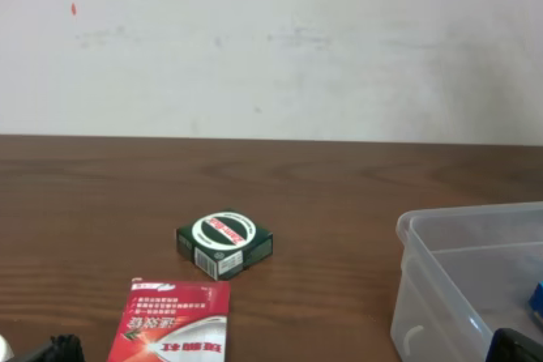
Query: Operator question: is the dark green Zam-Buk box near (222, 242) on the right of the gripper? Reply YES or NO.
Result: NO
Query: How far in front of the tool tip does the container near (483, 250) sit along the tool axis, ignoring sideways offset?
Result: 19 cm
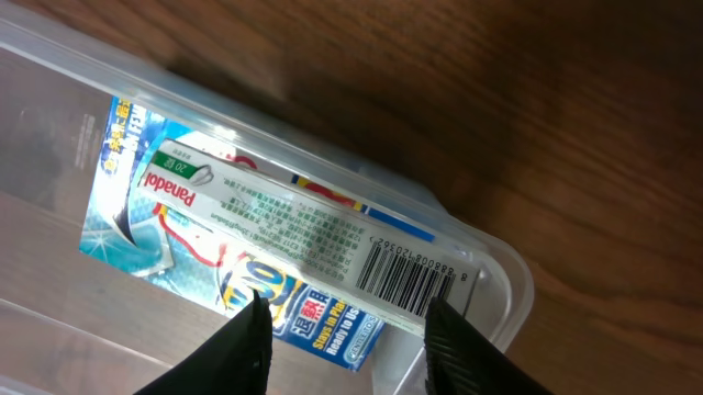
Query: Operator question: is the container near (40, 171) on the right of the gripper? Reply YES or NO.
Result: NO
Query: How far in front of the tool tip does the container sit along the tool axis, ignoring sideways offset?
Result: 13 cm
